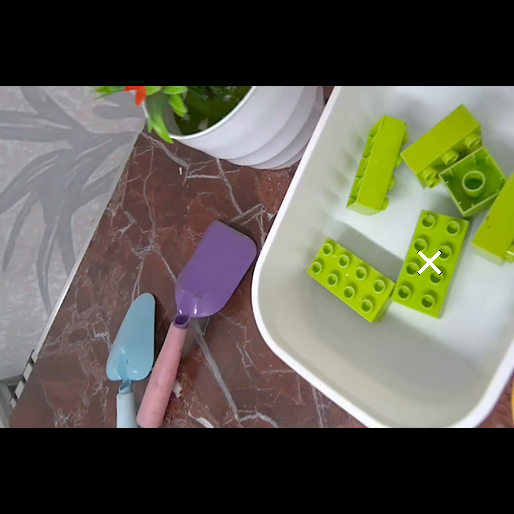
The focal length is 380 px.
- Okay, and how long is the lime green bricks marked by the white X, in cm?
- around 6.3cm
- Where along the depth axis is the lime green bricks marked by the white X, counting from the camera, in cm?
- around 25.6cm
